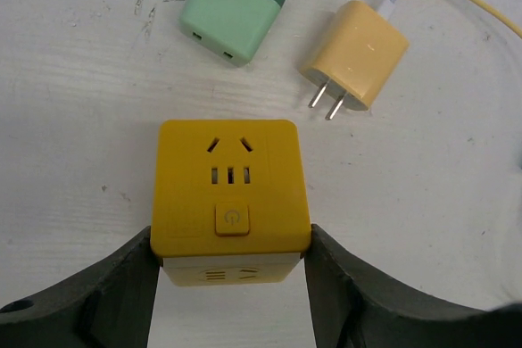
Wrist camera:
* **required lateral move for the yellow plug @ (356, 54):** right
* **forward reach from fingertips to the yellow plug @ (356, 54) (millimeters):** 84
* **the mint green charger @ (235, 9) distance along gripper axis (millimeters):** 86
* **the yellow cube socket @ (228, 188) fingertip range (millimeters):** 25
